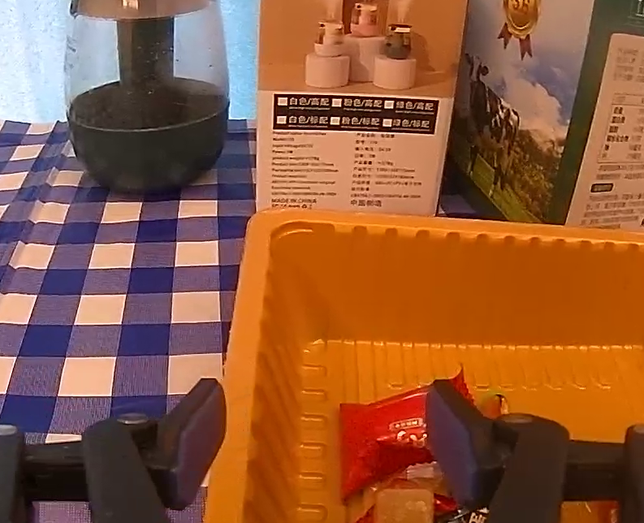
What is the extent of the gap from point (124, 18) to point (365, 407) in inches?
11.85

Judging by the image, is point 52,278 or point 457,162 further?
point 457,162

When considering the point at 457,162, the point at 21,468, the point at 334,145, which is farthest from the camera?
the point at 457,162

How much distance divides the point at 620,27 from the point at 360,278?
0.664 ft

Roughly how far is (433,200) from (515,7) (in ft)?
0.490

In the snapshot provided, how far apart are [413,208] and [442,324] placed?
0.139 m

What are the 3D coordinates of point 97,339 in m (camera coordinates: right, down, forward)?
(-0.122, 0.042, 0.311)

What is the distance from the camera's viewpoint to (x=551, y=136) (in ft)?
1.116

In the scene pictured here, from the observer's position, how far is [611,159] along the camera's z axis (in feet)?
1.121

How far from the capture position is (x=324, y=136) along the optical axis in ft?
1.299

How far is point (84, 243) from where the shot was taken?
0.381 m

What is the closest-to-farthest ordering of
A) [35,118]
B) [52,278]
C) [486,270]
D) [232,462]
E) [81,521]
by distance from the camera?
[232,462], [81,521], [486,270], [52,278], [35,118]

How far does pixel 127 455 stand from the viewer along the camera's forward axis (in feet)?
0.286

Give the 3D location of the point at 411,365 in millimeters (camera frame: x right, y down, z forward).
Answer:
(46, 54, 306)

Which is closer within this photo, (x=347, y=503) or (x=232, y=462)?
(x=232, y=462)

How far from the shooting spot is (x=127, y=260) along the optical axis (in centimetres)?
37.0

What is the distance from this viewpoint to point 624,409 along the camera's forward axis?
287 mm

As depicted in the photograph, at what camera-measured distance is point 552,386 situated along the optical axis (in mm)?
299

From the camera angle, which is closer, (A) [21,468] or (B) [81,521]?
(A) [21,468]

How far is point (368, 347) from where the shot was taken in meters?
0.315

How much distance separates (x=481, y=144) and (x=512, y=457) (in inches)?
14.50

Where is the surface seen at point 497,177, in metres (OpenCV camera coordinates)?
(0.124, -0.059, 0.412)

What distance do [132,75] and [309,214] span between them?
0.210 metres
